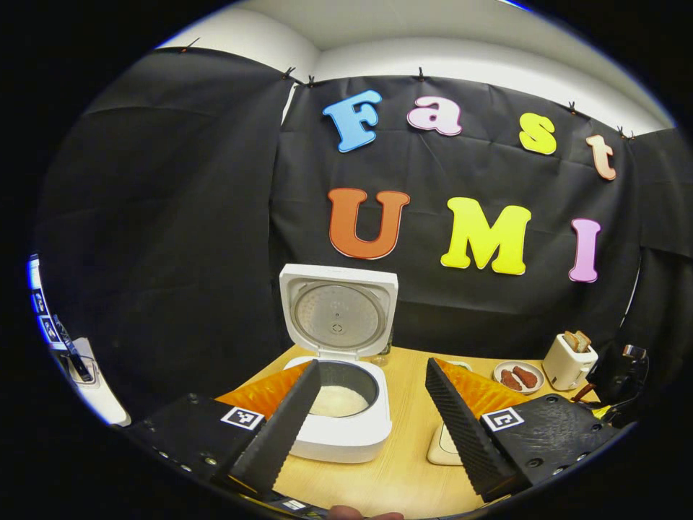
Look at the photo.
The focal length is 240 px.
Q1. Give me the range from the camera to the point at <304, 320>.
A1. Roughly 468 millimetres from the viewpoint.

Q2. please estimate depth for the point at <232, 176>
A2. Estimated at 723 millimetres.

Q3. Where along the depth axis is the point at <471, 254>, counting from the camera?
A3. About 736 millimetres.

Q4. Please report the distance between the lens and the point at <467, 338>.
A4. It's 773 millimetres away.

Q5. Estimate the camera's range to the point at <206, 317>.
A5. 713 millimetres, roughly.

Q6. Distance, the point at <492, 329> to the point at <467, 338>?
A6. Approximately 111 millimetres.

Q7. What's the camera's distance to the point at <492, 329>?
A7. That's 734 millimetres.

